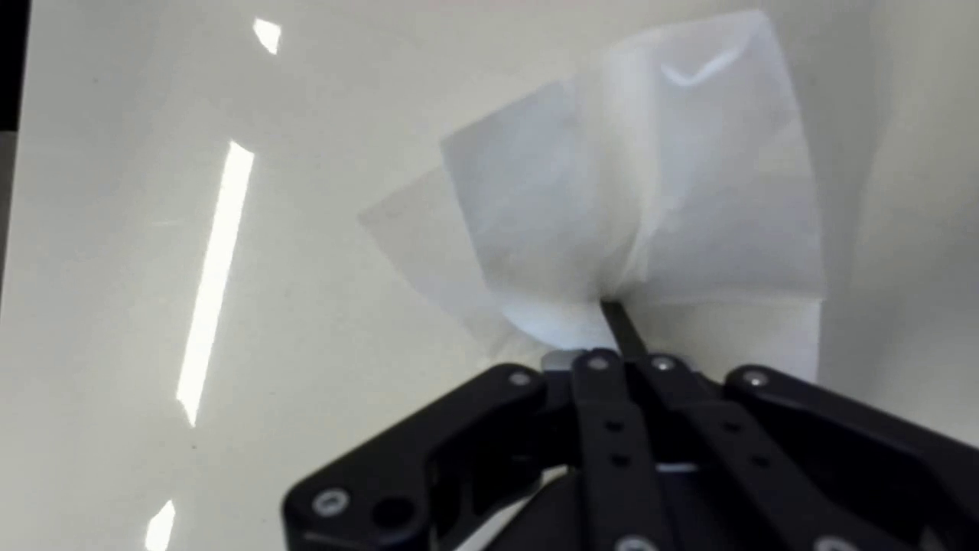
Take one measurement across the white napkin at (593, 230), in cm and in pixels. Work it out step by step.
True span ~ 12.3 cm
Edge pixels: (398, 268), (814, 188)
Span in pixels = sqrt((814 - 398)**2 + (268 - 188)**2) = 424 px
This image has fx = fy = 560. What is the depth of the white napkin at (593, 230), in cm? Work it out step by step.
Distance from the camera = focal length * true span / span in pixels = 560 * 12.3 / 424 = 16.2 cm
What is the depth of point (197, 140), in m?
0.176
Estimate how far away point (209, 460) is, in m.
0.205
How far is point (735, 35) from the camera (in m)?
0.150
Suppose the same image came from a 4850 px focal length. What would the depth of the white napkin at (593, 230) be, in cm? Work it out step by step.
Distance from the camera = focal length * true span / span in pixels = 4850 * 12.3 / 424 = 140.7 cm
